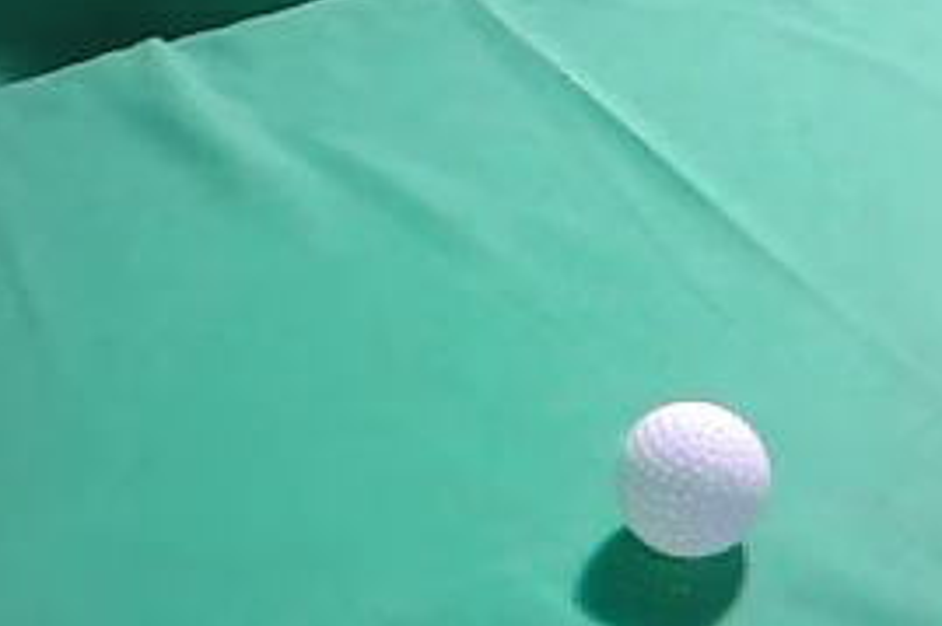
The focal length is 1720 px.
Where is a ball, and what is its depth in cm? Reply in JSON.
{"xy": [695, 463], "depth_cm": 43.0}
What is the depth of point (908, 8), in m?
0.686
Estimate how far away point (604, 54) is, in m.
0.683
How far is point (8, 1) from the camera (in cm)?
73.2
